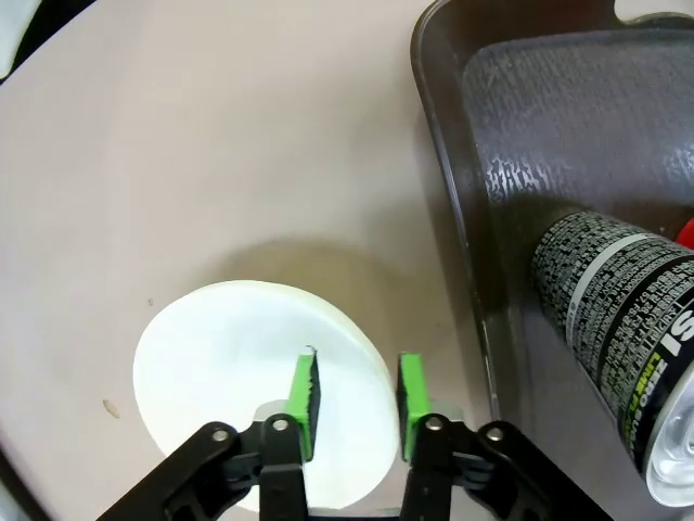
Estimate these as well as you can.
**How far off is the white bowl at pixel (234, 368) from whoever took this picture in centimetres? Roughly is fine. Format: JSON**
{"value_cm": 16}

**How far off is point (346, 282) from whoever took this picture in centimetres? Roughly is fine. Format: JSON**
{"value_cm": 18}

**How far off is point (206, 302) from whoever took this picture in centimetres? Roughly is fine. Format: JSON**
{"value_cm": 14}

**How far off is point (189, 358) from whoever took this picture in centimetres? Roughly is fine. Format: JSON**
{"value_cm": 15}

**How far off is point (257, 187) from whoever took this picture in centimetres? Roughly is fine. Format: JSON**
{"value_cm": 17}

**How far off is point (246, 306) from whoever took this picture in centimetres? Roughly is fine. Format: JSON**
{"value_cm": 14}

